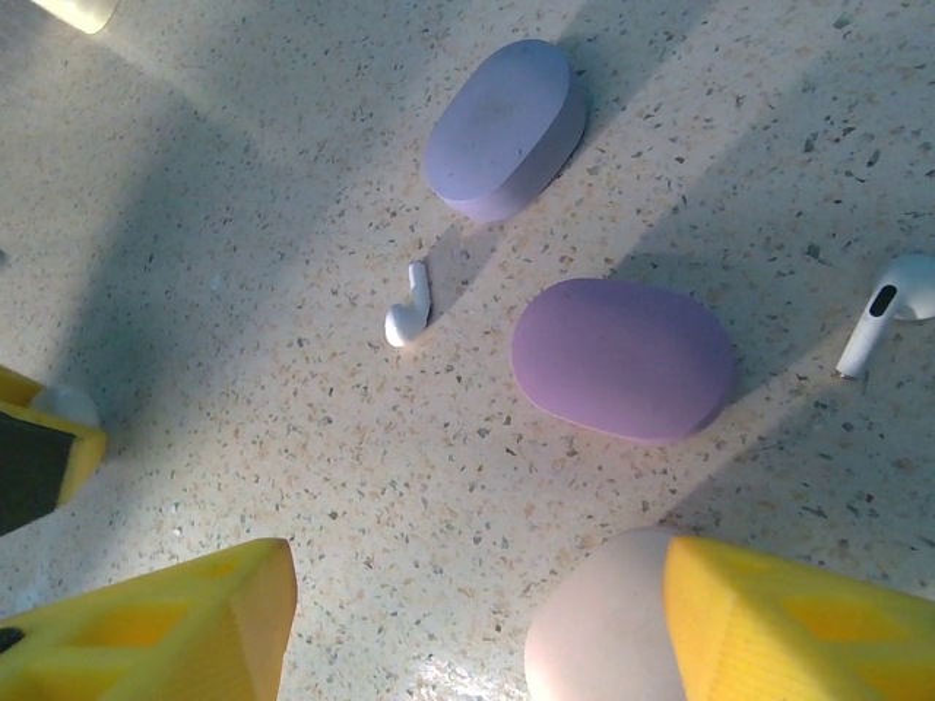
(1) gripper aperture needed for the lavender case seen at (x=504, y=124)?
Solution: Maybe 5.8 cm.
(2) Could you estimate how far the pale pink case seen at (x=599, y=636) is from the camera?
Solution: Around 13.7 cm.
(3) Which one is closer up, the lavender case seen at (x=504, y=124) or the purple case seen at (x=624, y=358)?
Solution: That's the purple case.
